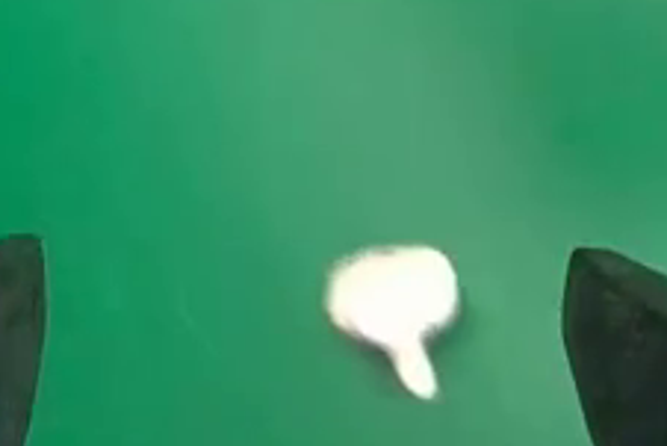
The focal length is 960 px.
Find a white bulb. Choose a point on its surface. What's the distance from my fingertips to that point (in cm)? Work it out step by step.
Where the fingertips would meet: pixel (314, 281), depth: about 10.9 cm
White bulb: pixel (394, 282), depth: about 26.2 cm
Ahead = object depth - fingertip depth = 26.2 - 10.9 = 15.3 cm
Right of the fingertips: about 3.7 cm
Down from the fingertips: about 2.6 cm
Straight-line distance = sqrt(ahead^2 + right^2 + down^2) = sqrt(15.3^2 + 3.7^2 + 2.6^2) = 16.0 cm
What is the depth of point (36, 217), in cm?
34.2
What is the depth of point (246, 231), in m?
0.311
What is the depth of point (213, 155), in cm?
32.6
